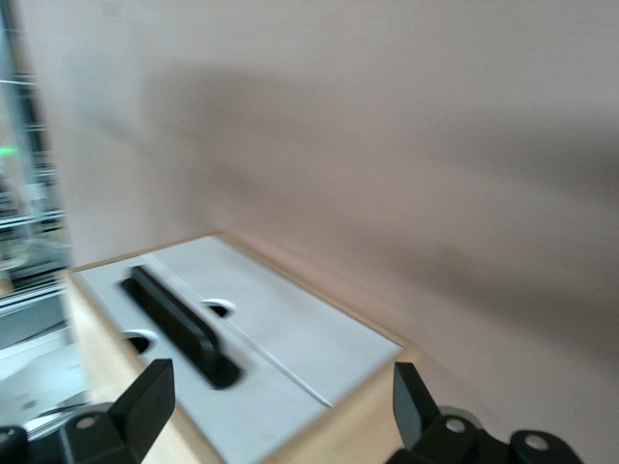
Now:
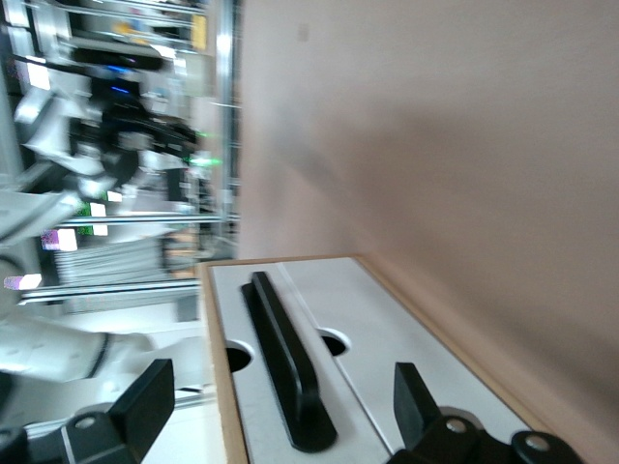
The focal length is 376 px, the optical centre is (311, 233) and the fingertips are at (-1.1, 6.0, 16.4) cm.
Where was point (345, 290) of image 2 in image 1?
[216, 265]
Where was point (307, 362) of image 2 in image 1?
[206, 327]
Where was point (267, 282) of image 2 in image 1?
[146, 274]
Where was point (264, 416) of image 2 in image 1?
[182, 376]
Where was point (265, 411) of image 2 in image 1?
[182, 372]
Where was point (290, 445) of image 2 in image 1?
[212, 388]
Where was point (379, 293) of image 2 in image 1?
[245, 261]
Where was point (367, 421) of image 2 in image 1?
[261, 356]
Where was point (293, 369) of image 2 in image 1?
[197, 334]
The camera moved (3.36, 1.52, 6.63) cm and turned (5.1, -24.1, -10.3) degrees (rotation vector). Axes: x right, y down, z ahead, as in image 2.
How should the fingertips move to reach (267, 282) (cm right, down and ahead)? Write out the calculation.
Same point in image 1: (146, 274)
Lens distortion: small
Without the rotation = (146, 274) rotated by (-5.1, 24.1, 10.3) degrees = (305, 289)
Parallax in x = 305 - 267 = 38 px
Pixels from centre = 305 - 311 = -6 px
Depth = (focal length * move right - pixels from centre * move ahead) / parallax = (376 * 3.36 - (-6) * 6.63) / 38 = (1263.36 - (-39.78)) / 38 = 1303.14 / 38 = 34.3 cm
Right of the camera = (x - centre x) * depth / focal length = (267 - 311) * 34.3 / 376 = -4.0 cm
Down from the camera = (y - centre y) * depth / focal length = (282 - 233) * 34.3 / 376 = 4.5 cm
Offset = (right, down, depth) - fingertips = (-4.0, 4.5, 34.3) - (-1.1, 6.0, 16.4) = (-2.9, -1.5, 17.9) cm
Would closing now pinch that exact spot? no
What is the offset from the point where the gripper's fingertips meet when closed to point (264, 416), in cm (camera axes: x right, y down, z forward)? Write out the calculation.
Same point in image 1: (182, 376)
Lens distortion: small
Without the rotation = (182, 376) rotated by (-5.1, 24.1, 10.3) degrees = (317, 394)
Parallax in x = 317 - 264 = 53 px
Pixels from centre = 317 - 311 = 6 px
Depth = (focal length * move right - pixels from centre * move ahead) / parallax = (376 * 3.36 - 6 * 6.63) / 53 = (1263.36 - 39.78) / 53 = 1223.58 / 53 = 23.1 cm
Right of the camera = (x - centre x) * depth / focal length = (264 - 311) * 23.1 / 376 = -2.9 cm
Down from the camera = (y - centre y) * depth / focal length = (416 - 233) * 23.1 / 376 = 11.2 cm
Offset = (right, down, depth) - fingertips = (-2.9, 11.2, 23.1) - (-1.1, 6.0, 16.4) = (-1.8, 5.2, 6.7) cm
Would closing now pinch that exact spot? no
